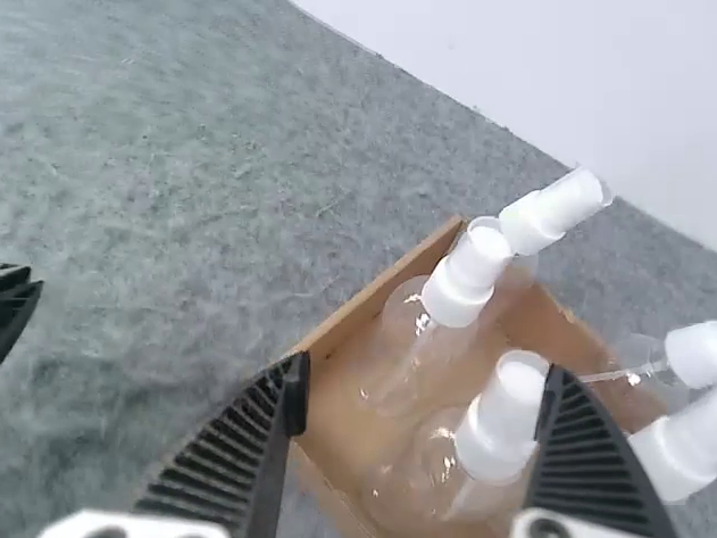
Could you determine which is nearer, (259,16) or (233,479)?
(233,479)

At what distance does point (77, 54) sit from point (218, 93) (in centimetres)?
10.1

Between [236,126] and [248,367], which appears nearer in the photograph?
[248,367]

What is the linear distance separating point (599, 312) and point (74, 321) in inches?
12.59

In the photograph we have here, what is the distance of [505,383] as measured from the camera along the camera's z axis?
0.14m

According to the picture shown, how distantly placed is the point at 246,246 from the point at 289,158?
80 millimetres

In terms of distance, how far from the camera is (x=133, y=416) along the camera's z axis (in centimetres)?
25.0

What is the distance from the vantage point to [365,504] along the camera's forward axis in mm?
249

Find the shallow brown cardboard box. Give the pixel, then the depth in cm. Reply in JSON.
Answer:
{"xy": [334, 331], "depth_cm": 25.0}

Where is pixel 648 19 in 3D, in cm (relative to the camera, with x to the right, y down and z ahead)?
(18.5, -15.9, 32.3)

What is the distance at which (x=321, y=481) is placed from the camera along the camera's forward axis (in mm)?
211

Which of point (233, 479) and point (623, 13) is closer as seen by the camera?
point (233, 479)

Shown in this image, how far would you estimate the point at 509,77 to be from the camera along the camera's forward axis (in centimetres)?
39.9

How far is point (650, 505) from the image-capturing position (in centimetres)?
7.9

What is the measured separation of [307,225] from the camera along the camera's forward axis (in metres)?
0.33

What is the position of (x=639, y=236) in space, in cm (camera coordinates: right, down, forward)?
(21.7, -2.6, 39.4)

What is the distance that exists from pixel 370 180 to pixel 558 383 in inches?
10.60

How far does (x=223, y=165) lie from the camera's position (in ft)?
1.13
